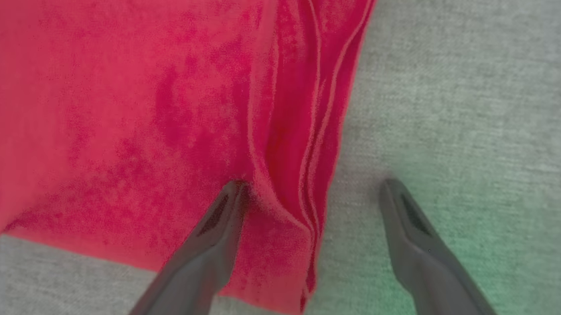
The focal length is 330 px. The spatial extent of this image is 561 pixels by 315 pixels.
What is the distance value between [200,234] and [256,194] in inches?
0.85

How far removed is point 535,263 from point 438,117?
2.05 inches

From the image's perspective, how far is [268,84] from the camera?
3.80 inches

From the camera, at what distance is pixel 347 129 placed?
0.327 ft

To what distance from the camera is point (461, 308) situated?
64mm

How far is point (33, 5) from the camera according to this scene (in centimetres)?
10.6

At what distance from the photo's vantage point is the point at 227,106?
9.9cm

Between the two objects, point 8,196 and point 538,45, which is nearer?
point 538,45

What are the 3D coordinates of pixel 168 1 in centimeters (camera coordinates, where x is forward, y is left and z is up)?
(9.9, 3.4, 4.7)

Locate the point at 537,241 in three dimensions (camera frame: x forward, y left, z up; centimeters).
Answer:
(9.3, -7.6, -2.5)

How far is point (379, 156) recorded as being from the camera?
0.324ft

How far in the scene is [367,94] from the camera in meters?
0.098

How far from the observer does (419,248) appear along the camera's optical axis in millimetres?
77

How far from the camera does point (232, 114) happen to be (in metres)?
0.099

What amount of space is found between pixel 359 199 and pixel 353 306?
1.32 inches

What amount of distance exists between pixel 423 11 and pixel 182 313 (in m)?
0.100

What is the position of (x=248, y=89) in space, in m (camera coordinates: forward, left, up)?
(0.097, 0.009, 0.020)

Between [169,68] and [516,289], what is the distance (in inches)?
4.88

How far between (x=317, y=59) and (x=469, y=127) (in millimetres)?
49
